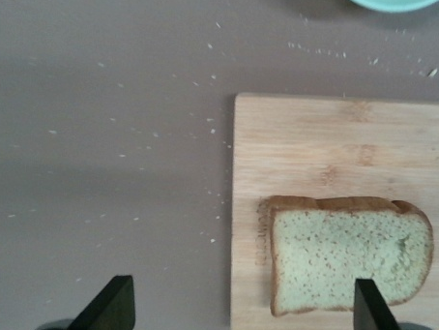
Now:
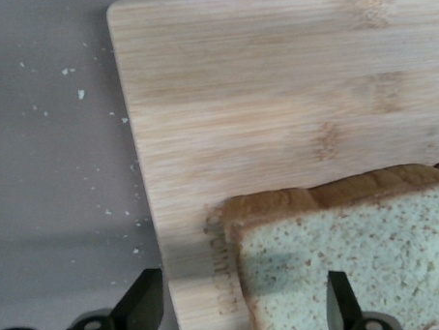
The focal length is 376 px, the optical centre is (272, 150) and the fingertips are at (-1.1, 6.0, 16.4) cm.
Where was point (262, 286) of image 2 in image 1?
[282, 246]
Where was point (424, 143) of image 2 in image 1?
[386, 186]
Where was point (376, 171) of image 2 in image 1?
[355, 197]
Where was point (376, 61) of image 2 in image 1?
[360, 138]
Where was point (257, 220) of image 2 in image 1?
[285, 207]
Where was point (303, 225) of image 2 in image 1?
[308, 216]
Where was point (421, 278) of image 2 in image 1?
[376, 267]
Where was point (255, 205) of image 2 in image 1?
[285, 200]
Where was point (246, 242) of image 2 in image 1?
[277, 218]
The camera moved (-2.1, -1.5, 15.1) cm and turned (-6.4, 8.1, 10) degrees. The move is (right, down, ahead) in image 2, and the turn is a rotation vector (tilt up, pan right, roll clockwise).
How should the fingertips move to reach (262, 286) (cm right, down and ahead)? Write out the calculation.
In image 1: (282, 246)
Lens distortion: small
With the camera's turn undone = (282, 246) rotated by (6.4, -8.1, -10) degrees = (242, 204)
Shift in y = 204 - 286 = -82 px
Pixels from centre = 204 - 150 = 54 px
Depth = (focal length · move down - pixels from centre · move ahead) / shift = (376 · (-1.5) - 54 · 15.1) / (-82) = (-564 - 815.4) / (-82) = -1379.4 / (-82) = 16.8 cm
Right of the camera = (x - centre x) · depth / focal length = (262 - 272) · 16.8 / 376 = -0.4 cm
Down from the camera = (y - centre y) · depth / focal length = (286 - 150) · 16.8 / 376 = 6.1 cm
From the fingertips = (right, down, depth) - fingertips = (-0.4, 6.1, 16.8) - (-1.1, 6.0, 16.4) = (0.7, 0.1, 0.4) cm
If I closed now, would that point be between the fingertips? yes
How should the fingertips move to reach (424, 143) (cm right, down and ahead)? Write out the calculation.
In image 1: (386, 186)
Lens distortion: small
With the camera's turn undone = (386, 186) rotated by (6.4, -8.1, -10) degrees = (331, 128)
Shift in x = 331 - 424 = -93 px
Pixels from centre = 331 - 272 = 59 px
Depth = (focal length · move right - pixels from centre · move ahead) / shift = (376 · (-2.1) - 59 · 15.1) / (-93) = (-789.6 - 890.9) / (-93) = -1680.5 / (-93) = 18.1 cm
Right of the camera = (x - centre x) · depth / focal length = (424 - 272) · 18.1 / 376 = 7.3 cm
Down from the camera = (y - centre y) · depth / focal length = (143 - 150) · 18.1 / 376 = -0.3 cm
From the fingertips = (right, down, depth) - fingertips = (7.3, -0.3, 18.1) - (-1.1, 6.0, 16.4) = (8.4, -6.3, 1.7) cm
If I closed now, would that point be between the fingertips? no
